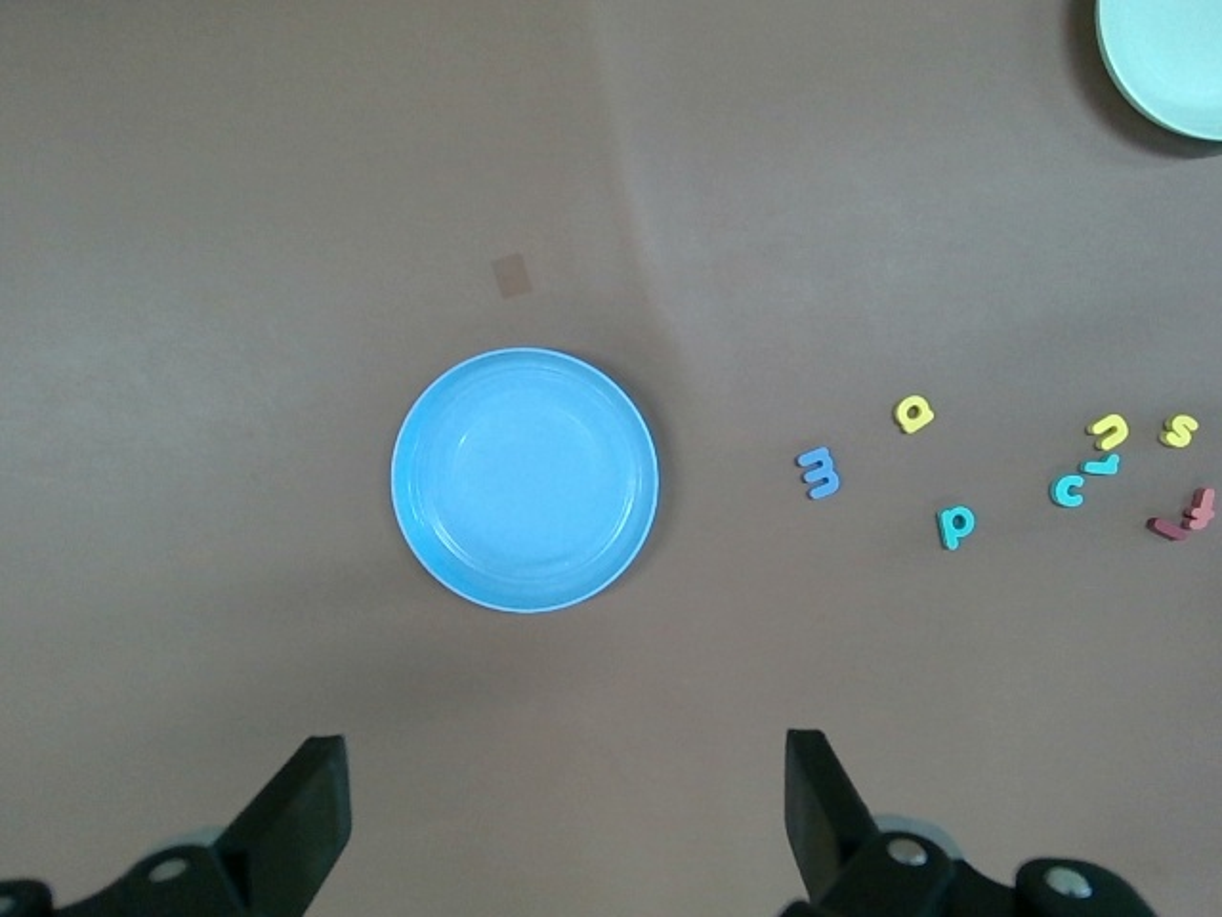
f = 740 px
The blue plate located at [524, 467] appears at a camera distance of 22 inches.
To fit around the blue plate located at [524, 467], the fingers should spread 8 inches.
